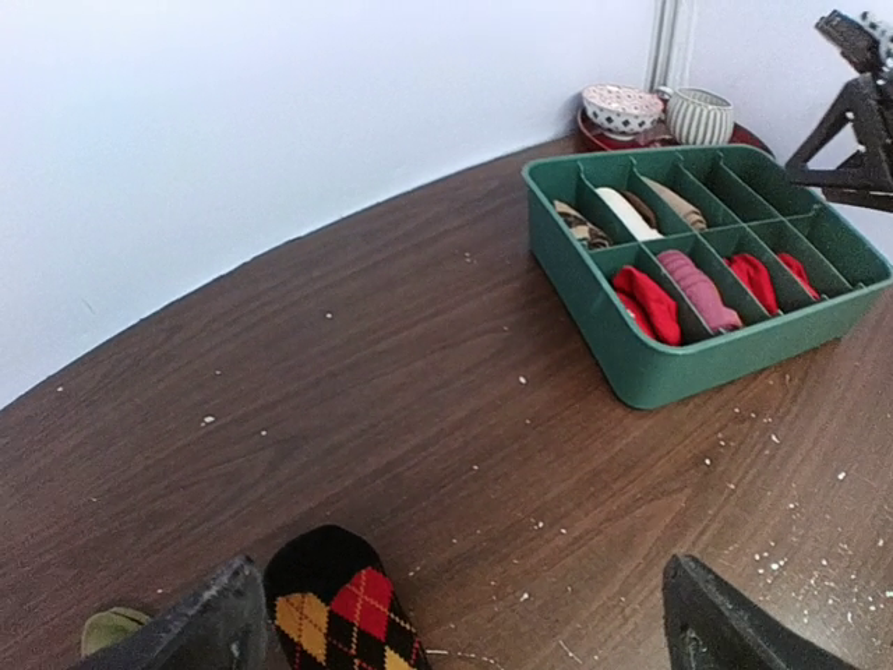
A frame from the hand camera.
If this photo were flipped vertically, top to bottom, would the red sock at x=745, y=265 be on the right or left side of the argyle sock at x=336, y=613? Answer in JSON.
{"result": "right"}
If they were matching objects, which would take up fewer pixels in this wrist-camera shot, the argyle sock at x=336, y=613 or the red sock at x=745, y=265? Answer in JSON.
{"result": "the red sock"}
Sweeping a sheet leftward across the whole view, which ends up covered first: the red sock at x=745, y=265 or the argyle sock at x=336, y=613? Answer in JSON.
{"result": "the red sock"}
